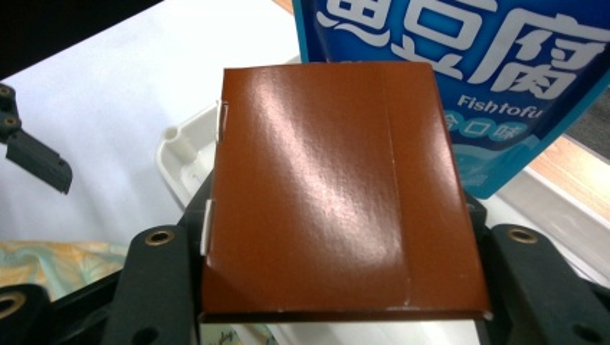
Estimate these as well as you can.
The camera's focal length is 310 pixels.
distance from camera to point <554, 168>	11.0 inches
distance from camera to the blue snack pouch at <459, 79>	5.8 inches
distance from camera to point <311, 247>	2.7 inches
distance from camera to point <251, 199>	2.9 inches
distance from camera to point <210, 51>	14.5 inches
